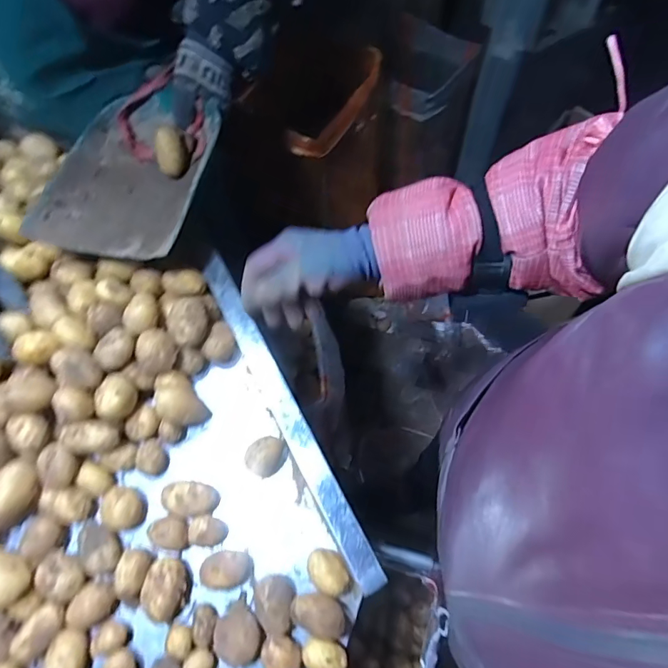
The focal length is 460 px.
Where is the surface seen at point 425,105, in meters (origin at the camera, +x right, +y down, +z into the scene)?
(0.193, -0.479, 0.963)

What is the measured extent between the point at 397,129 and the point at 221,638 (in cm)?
93.0

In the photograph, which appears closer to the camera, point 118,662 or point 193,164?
point 118,662

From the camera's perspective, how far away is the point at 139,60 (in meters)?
0.55

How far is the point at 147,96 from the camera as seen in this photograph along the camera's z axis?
572 millimetres

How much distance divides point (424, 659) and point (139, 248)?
53.0 cm

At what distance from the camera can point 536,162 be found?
0.36 meters

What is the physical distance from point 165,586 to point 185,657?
0.06m

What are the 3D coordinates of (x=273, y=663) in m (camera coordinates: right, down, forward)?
(-0.053, 0.291, 0.405)

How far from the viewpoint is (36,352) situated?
1.587ft

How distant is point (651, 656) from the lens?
16.3cm

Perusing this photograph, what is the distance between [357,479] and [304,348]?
516 mm

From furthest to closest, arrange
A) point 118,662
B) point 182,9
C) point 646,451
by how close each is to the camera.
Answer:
point 182,9
point 118,662
point 646,451

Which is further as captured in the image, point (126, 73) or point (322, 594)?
point (126, 73)

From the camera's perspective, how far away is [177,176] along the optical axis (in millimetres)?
582

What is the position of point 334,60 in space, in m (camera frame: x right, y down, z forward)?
(0.001, -0.491, 0.823)

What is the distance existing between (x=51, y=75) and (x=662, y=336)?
2.082 feet

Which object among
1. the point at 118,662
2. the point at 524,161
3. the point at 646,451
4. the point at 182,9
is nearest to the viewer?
the point at 646,451

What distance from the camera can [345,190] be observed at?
0.98m

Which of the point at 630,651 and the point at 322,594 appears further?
the point at 322,594

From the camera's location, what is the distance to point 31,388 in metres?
0.45

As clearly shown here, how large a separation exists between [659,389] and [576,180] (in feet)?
0.72

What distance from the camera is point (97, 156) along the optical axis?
56.4 centimetres
